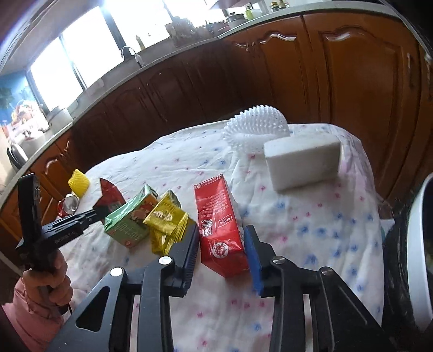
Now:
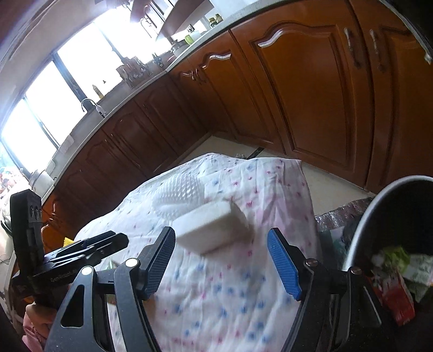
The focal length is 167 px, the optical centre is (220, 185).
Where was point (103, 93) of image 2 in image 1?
[145, 46]
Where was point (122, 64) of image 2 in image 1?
[171, 21]
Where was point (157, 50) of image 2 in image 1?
[210, 18]
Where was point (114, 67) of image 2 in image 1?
[163, 23]
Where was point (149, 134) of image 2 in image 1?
[185, 93]
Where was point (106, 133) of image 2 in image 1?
[142, 82]
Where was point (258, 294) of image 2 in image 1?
[350, 237]
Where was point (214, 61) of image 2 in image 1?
[275, 39]
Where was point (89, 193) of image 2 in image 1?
[107, 138]
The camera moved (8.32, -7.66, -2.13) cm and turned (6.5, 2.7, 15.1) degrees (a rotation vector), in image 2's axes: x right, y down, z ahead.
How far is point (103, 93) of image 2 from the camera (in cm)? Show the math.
In image 1: (145, 46)
Lens distortion: too large to triangulate
Estimated depth ≈ 125.3 cm
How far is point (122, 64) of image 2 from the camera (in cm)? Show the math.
In image 1: (171, 21)
Lens distortion: too large to triangulate
Estimated depth ≈ 116.4 cm
